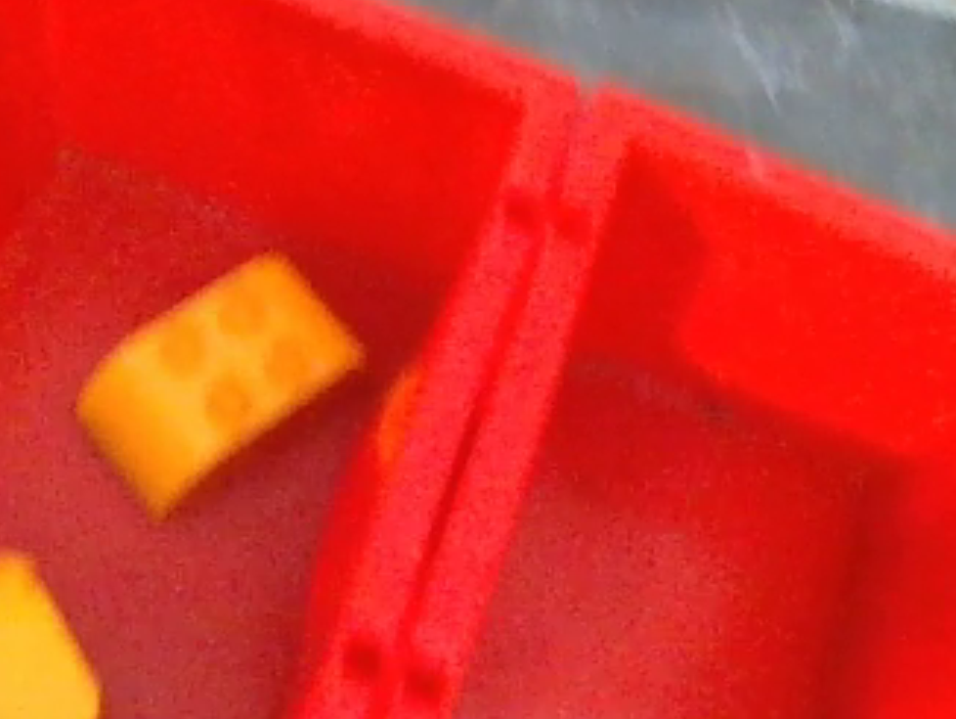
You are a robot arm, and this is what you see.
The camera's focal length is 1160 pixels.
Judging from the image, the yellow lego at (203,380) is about 6 cm long.
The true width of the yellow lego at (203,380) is 3 cm.
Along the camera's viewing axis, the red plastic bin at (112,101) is 26 cm out.
